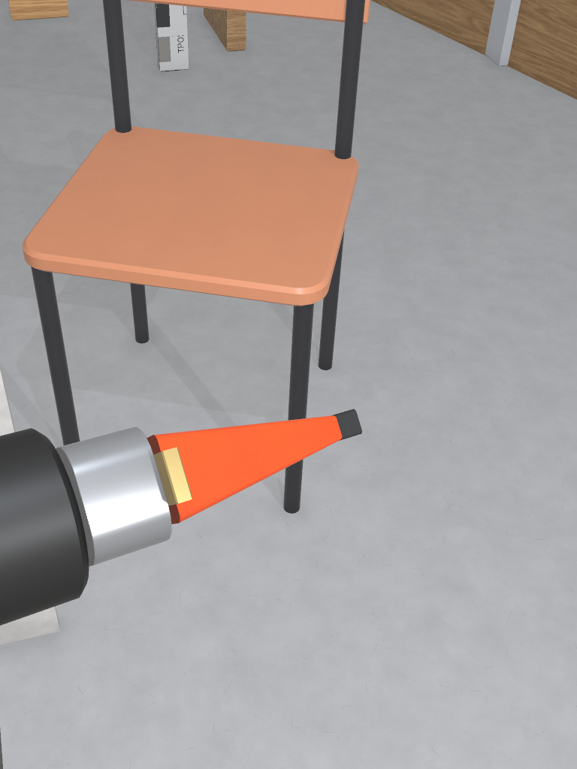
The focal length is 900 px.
1. Is the gap between the camera and the surface at [575, 70] smaller than 6 meters? Yes or no?
yes
2. The surface at [485, 441] vs the surface at [269, 441], which is nearer the lens?
surface at [269, 441]
3. What depth does the camera see the surface at [300, 411] at (meters)? A rough figure will do. Digits only.
1.4
4. Is the surface at [43, 515] in front of the surface at [315, 427], as seen from the camera? Yes or no?
yes
